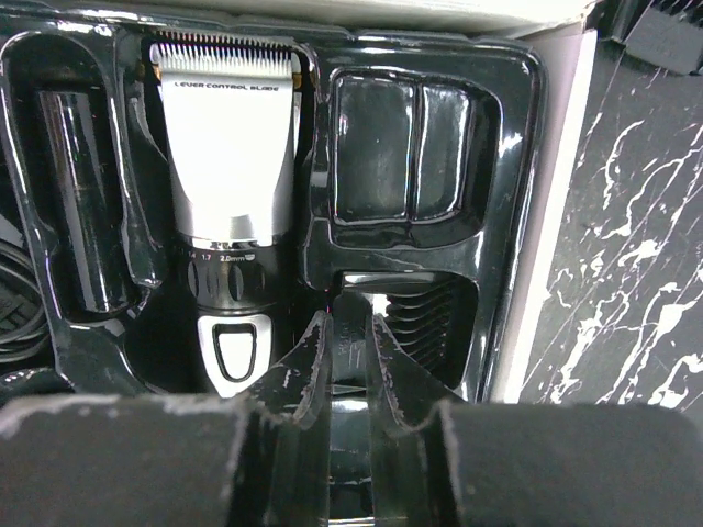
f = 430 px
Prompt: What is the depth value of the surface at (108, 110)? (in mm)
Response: 116 mm

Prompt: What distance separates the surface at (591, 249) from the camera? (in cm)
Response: 20.8 cm

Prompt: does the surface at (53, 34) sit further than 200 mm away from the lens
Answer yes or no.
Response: no

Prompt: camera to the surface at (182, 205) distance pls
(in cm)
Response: 12.7 cm

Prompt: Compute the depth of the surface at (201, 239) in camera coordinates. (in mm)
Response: 130 mm

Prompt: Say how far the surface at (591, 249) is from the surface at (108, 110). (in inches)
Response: 8.2 in

